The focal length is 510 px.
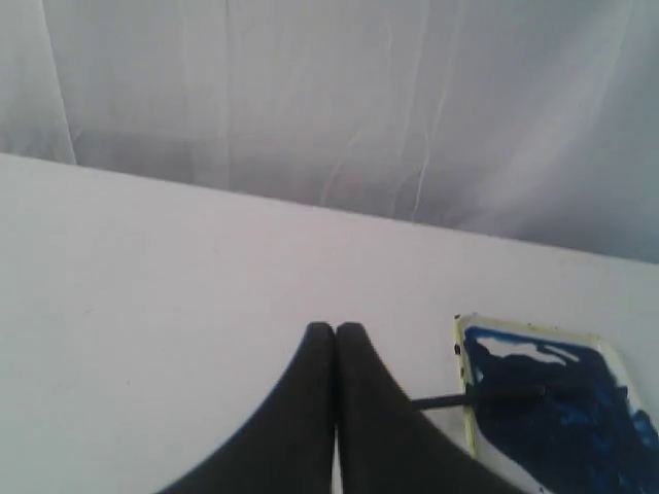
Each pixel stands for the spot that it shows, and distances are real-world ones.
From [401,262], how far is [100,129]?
20.65 inches

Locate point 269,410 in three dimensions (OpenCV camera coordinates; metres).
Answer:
(-0.009, 0.029, 0.080)

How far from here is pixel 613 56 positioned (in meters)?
0.672

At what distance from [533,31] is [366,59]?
0.221 meters

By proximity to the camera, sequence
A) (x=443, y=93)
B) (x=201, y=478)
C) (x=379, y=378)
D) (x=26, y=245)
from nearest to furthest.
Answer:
(x=201, y=478)
(x=379, y=378)
(x=26, y=245)
(x=443, y=93)

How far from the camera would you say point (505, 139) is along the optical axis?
761 mm

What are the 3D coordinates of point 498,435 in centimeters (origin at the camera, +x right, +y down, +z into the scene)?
(16.1, 20.0, 48.4)

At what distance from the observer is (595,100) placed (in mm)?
708

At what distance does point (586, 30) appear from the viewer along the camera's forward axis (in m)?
0.658

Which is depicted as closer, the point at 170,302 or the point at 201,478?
the point at 201,478

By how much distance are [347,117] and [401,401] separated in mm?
711

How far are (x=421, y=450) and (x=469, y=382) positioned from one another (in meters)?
0.495

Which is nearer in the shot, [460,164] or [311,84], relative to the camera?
[311,84]

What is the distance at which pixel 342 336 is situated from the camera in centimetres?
10.9

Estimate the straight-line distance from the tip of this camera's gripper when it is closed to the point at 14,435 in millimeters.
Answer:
420

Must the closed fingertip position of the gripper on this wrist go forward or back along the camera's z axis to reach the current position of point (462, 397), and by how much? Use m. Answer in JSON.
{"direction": "forward", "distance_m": 0.375}

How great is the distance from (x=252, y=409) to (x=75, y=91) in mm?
583

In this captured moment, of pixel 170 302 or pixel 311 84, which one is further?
pixel 311 84

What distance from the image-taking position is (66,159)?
86.1cm

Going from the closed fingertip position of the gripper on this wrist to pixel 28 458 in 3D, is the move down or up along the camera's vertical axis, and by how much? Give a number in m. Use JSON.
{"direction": "down", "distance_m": 0.154}

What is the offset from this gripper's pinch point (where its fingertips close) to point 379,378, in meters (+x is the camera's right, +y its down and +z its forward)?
(0.007, -0.004, -0.029)

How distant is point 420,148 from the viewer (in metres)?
0.788

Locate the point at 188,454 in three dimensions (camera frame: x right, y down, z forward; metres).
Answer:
(-0.117, 0.192, 0.427)

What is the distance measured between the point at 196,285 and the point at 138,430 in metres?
0.193

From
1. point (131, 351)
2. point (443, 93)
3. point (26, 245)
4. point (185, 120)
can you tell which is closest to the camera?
point (131, 351)

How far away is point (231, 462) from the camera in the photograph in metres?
0.066

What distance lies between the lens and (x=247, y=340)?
1.772ft
